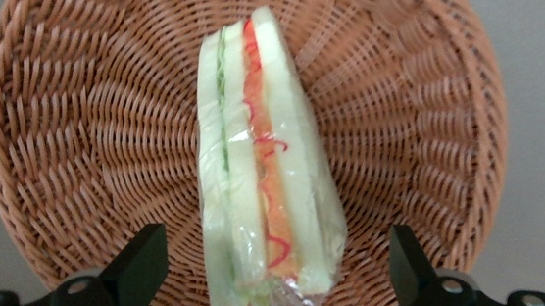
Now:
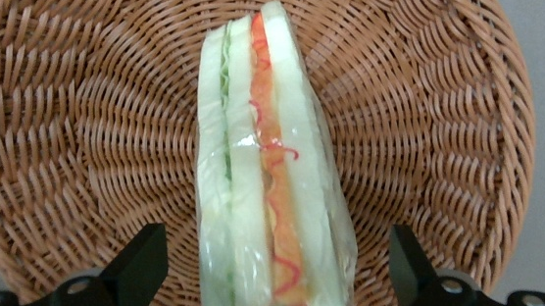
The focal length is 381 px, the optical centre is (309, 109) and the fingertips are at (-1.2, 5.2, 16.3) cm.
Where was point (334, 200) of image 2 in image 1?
[321, 185]
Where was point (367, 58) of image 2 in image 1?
[353, 54]
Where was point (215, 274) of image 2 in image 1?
[217, 252]
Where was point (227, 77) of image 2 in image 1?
[223, 79]
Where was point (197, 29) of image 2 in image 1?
[195, 35]
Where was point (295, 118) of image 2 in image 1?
[284, 113]
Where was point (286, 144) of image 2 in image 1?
[276, 137]
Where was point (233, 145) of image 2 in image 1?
[230, 140]
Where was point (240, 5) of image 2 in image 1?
[233, 11]
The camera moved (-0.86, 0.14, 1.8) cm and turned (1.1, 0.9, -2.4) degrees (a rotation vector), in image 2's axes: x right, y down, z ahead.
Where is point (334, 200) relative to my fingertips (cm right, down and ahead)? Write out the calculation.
Match in image 1: (321, 185)
Lens distortion: small
With the camera's turn undone = (321, 185) rotated by (-1.1, -0.9, 2.4) degrees = (312, 193)
Shift in x = 312 - 334 = -22 px
Pixels from centre = 312 - 309 = 3 px
Depth = (focal length × move right - pixels from centre × move ahead) / shift = (381 × (-0.86) - 3 × 1.8) / (-22) = (-327.66 - 5.4) / (-22) = -333.06 / (-22) = 15.1 cm
Right of the camera = (x - centre x) × depth / focal length = (334 - 309) × 15.1 / 381 = 1.0 cm
Down from the camera = (y - centre y) × depth / focal length = (200 - 109) × 15.1 / 381 = 3.6 cm
From the fingertips = (right, down, depth) - fingertips = (1.0, 3.6, 15.1) - (-1.2, 5.2, 16.3) = (2.2, -1.6, -1.2) cm
Would closing now pinch that exact spot? maybe
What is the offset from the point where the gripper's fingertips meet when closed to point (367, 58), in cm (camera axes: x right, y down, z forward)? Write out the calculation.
Match in image 1: (353, 54)
Lens distortion: small
With the camera's turn undone = (353, 54) rotated by (-1.1, -0.9, 2.4) degrees = (349, 63)
Shift in x = 349 - 367 = -18 px
Pixels from centre = 349 - 309 = 40 px
Depth = (focal length × move right - pixels from centre × move ahead) / shift = (381 × (-0.86) - 40 × 1.8) / (-18) = (-327.66 - 72) / (-18) = -399.66 / (-18) = 22.2 cm
Right of the camera = (x - centre x) × depth / focal length = (367 - 309) × 22.2 / 381 = 3.4 cm
Down from the camera = (y - centre y) × depth / focal length = (58 - 109) × 22.2 / 381 = -3.0 cm
From the fingertips = (right, down, depth) - fingertips = (3.4, -3.0, 22.2) - (-1.2, 5.2, 16.3) = (4.6, -8.2, 5.9) cm
Would closing now pinch that exact spot? no
